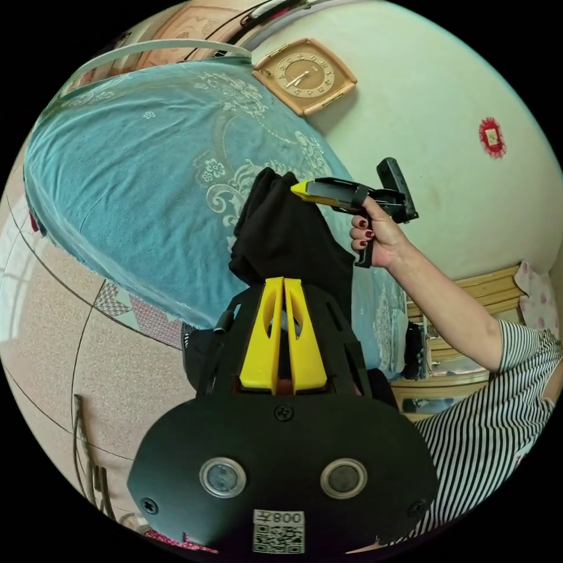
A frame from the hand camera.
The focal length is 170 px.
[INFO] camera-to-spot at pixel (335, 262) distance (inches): 16.8
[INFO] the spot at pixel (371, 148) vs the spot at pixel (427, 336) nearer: spot at pixel (371, 148)
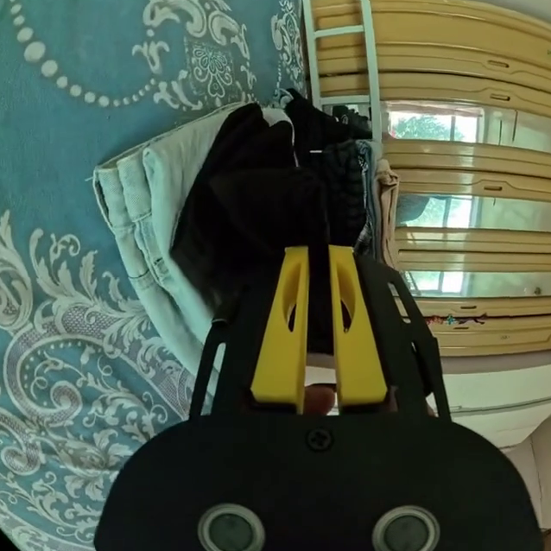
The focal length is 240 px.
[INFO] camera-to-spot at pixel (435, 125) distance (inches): 26.2
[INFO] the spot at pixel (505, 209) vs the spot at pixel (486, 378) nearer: spot at pixel (505, 209)
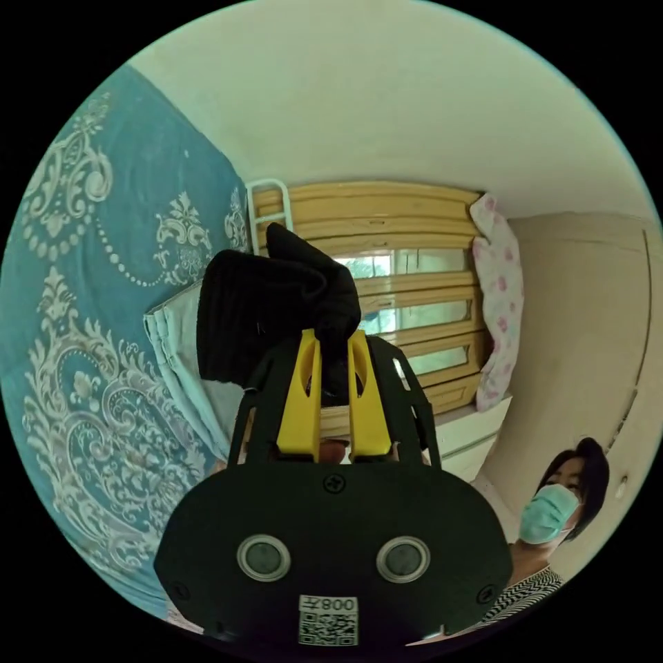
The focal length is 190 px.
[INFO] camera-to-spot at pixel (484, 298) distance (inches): 45.9
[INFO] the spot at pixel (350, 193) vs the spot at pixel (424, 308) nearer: spot at pixel (350, 193)
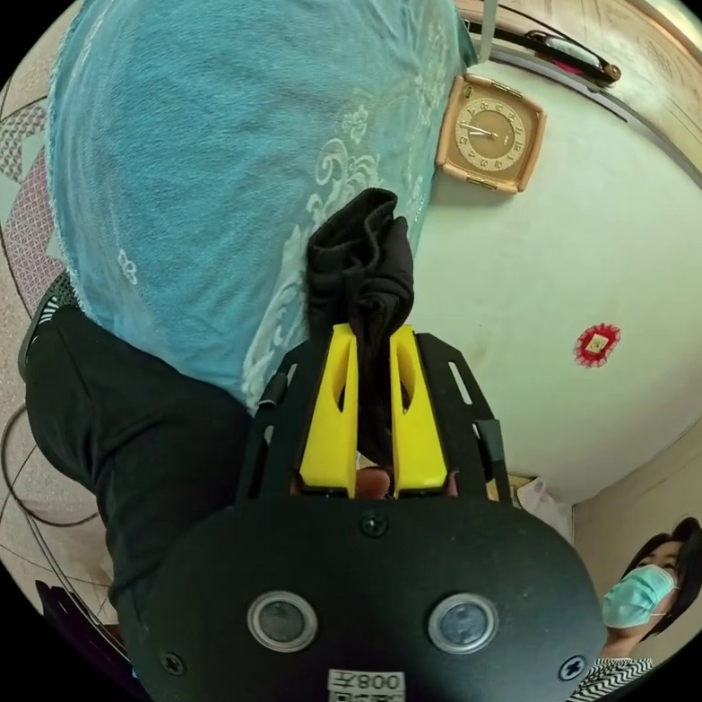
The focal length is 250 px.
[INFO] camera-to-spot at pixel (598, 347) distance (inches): 36.8
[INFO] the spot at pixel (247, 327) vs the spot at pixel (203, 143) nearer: spot at pixel (203, 143)
